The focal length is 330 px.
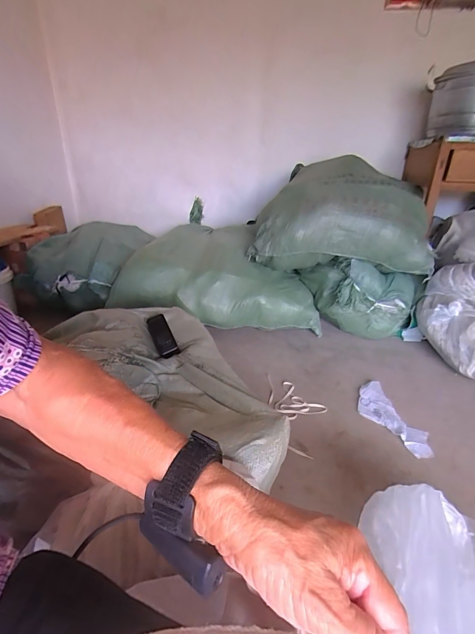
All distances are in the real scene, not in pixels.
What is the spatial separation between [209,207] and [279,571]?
7.219ft

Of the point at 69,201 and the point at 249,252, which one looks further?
the point at 69,201

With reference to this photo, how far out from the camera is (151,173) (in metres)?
2.164

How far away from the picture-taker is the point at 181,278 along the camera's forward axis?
1.337m

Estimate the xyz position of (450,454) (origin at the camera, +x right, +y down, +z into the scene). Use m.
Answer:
(0.559, 0.359, 0.854)

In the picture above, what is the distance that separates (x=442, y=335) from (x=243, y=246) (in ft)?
2.998

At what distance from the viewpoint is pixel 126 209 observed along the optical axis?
2302 millimetres

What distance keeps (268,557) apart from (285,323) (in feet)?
4.082

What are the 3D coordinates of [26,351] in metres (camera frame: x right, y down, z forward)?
(-0.151, 0.024, 0.233)

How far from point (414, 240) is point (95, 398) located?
1381 mm

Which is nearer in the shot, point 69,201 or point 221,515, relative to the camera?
point 221,515

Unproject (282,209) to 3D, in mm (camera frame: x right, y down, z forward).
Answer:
(190, -456, 1387)

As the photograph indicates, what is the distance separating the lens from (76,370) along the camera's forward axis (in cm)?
25.0

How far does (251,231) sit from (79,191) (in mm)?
1381

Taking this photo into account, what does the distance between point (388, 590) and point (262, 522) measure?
0.267 feet

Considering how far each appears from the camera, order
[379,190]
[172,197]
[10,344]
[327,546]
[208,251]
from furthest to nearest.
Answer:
[172,197] → [208,251] → [379,190] → [10,344] → [327,546]

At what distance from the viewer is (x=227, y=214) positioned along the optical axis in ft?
7.253

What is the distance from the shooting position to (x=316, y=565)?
17.5 centimetres

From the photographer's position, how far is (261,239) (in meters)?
1.404

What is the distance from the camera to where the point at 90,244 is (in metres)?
1.669

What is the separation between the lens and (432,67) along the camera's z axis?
155.7 centimetres

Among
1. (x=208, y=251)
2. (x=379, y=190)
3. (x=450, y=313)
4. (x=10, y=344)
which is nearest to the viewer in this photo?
(x=10, y=344)

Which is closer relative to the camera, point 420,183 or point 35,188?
point 420,183
